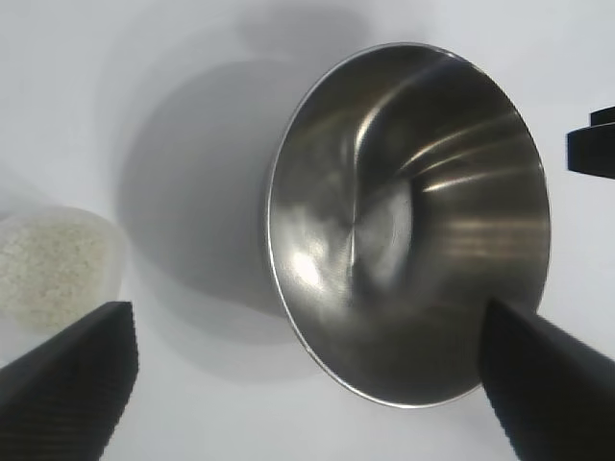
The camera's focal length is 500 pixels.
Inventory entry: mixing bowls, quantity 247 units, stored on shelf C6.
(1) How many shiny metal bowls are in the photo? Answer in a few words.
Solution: One metal bowl.
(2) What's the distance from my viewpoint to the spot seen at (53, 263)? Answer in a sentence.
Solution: It's roughly 28.4 cm from the lens.
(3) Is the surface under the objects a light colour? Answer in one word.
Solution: Yes
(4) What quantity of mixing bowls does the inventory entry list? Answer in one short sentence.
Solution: The entry lists 247 units of mixing bowls.
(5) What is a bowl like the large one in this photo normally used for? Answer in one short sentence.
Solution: It is normally used for holding or mixing food.
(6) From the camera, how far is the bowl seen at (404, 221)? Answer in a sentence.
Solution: The bowl seen at (404, 221) sits about 35.3 cm away.
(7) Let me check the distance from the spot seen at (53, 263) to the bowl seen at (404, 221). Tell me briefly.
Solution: approx 22.4 cm
